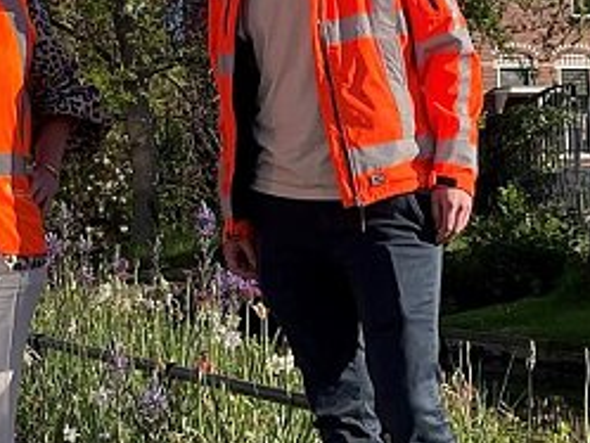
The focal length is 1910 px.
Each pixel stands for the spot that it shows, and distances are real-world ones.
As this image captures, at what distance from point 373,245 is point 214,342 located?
11.7 feet

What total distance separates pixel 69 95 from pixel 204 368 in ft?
5.57

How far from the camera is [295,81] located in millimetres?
4212

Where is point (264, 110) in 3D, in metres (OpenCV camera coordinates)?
(-0.07, -0.25, 4.31)

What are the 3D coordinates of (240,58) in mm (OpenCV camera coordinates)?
(-125, -373, 4348)

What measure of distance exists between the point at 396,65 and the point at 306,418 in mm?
2211

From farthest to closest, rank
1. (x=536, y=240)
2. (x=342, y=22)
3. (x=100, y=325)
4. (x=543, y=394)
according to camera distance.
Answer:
(x=536, y=240)
(x=543, y=394)
(x=100, y=325)
(x=342, y=22)

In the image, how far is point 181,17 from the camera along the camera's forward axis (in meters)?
5.11

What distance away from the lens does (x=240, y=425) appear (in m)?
5.84

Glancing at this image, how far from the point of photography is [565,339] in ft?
53.1

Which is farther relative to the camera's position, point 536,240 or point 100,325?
point 536,240

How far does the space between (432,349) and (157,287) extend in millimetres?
4730

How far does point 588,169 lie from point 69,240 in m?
22.4

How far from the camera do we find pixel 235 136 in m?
4.33

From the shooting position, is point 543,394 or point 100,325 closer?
point 100,325

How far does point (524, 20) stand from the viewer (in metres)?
17.6

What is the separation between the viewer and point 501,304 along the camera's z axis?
67.0 feet

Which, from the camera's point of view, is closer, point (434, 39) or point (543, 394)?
point (434, 39)

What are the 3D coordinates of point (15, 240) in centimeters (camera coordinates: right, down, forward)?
(-63, 4, 425)

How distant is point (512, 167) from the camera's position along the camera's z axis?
2664 cm

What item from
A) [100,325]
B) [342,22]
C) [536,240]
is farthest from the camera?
[536,240]

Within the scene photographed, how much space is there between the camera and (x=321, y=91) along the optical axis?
13.5 ft

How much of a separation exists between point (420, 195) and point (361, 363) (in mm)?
470
